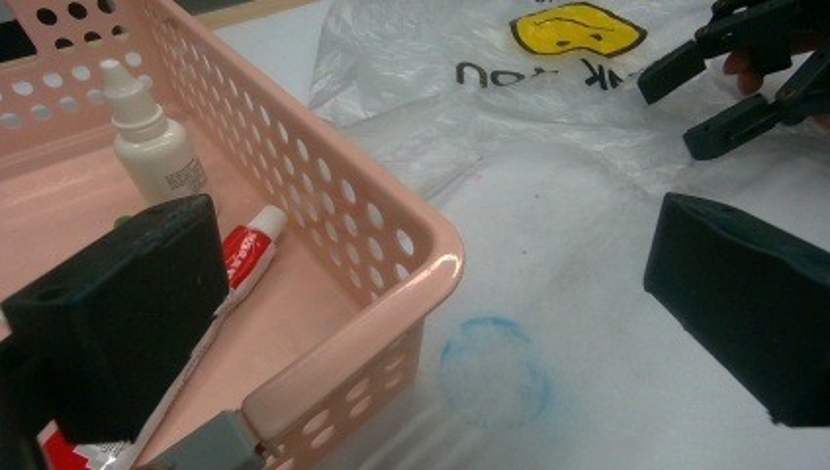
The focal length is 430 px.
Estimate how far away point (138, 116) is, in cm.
17.7
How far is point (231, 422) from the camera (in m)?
0.080
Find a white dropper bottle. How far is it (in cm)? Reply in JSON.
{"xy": [153, 147], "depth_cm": 18.5}
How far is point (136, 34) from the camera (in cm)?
26.1
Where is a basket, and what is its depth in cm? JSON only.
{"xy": [310, 361], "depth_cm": 8.9}
